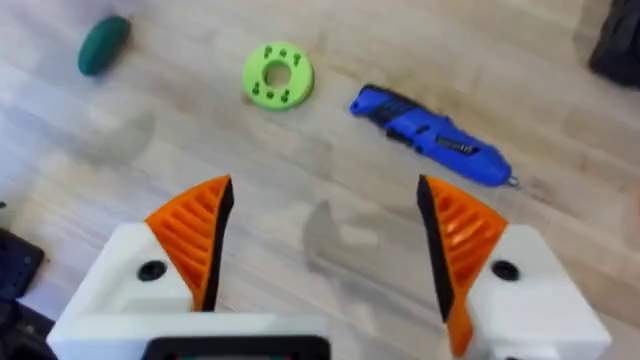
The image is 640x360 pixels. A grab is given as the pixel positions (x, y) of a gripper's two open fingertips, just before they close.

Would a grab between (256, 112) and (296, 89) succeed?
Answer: No

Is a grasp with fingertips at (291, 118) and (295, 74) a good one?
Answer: No

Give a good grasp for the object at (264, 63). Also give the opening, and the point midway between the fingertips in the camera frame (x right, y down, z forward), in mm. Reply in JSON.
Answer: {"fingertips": [[282, 79], [317, 62]], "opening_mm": 50, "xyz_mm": [-32, -135, 478]}

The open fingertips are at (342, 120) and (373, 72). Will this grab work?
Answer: No

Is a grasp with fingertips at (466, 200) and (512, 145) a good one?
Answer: No

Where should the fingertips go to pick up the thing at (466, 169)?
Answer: [[413, 161], [443, 110]]

